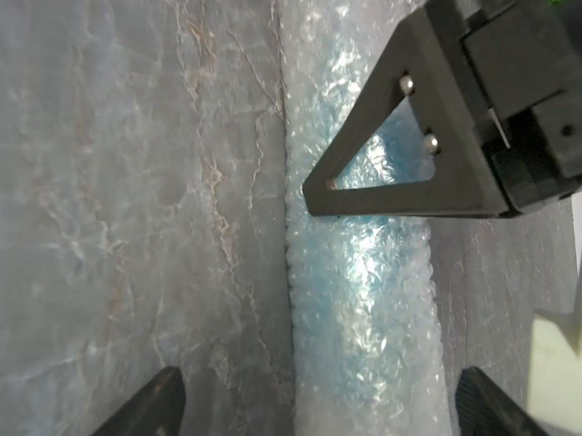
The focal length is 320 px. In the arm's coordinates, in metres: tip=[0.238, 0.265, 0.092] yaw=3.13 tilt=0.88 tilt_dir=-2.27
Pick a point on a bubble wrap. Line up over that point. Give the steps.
Bubble wrap: pixel (373, 429)
Spot straight below the gripper: (218, 342)
Gap right in the image ≈ 0.050 m
Gap up in the image ≈ -0.030 m
Image right, in the arm's axes = (cos(yaw), sin(yaw)) = (cos(3.13), sin(3.13)) = (-1.000, 0.012)
Image up, in the arm's axes = (-sin(yaw), cos(yaw)) = (-0.012, -1.000)
Move = gap right × image right + gap up × image up = 0.050 × (-1.000, 0.012) + (-0.030) × (-0.012, -1.000) = (-0.050, 0.031) m
Target = tip + move = (0.238, 0.265) + (-0.050, 0.031) = (0.188, 0.296) m
Length of the move = √((-0.050)² + 0.031²) = 0.059 m
Lined up already (within 0.02 m)? 0.059 ≥ 0.02, so no
